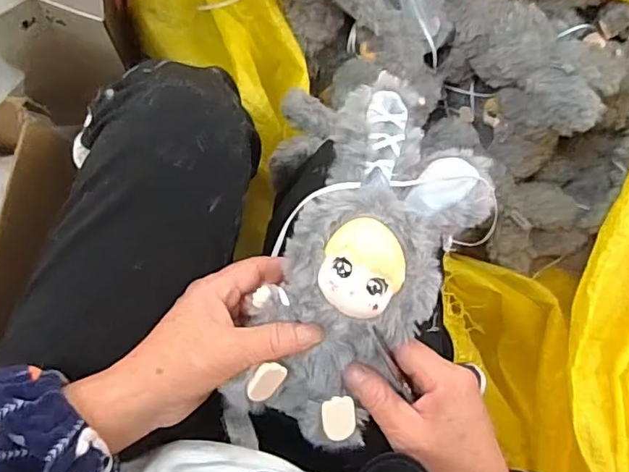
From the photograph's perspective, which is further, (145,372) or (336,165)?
(336,165)

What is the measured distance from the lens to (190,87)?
0.32 meters

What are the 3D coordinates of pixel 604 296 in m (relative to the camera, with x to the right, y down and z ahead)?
(0.295, 0.062, 0.568)

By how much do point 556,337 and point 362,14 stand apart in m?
0.43

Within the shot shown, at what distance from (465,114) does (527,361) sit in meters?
0.34

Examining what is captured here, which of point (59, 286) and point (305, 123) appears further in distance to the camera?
point (305, 123)

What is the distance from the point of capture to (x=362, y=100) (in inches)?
14.20

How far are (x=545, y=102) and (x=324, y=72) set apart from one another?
260mm

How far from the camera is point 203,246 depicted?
33.5 cm

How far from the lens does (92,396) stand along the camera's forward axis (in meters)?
0.28

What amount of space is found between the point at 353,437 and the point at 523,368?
438 mm

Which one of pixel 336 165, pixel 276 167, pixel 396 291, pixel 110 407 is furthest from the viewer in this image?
pixel 276 167

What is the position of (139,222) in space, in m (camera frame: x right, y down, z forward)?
(-0.105, -0.008, 0.314)

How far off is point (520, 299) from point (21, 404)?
59.4 centimetres

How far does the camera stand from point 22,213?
0.47 meters

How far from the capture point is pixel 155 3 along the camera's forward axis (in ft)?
1.93

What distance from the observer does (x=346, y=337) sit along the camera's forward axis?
0.32 meters

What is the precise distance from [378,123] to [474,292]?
378 millimetres

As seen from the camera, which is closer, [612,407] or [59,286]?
[59,286]

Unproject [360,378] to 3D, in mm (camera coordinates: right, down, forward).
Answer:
(27, 86, 328)

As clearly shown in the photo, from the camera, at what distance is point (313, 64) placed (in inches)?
25.92

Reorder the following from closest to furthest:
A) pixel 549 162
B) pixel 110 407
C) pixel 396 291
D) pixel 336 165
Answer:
pixel 110 407, pixel 396 291, pixel 336 165, pixel 549 162

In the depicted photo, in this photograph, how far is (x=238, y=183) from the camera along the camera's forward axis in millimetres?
349
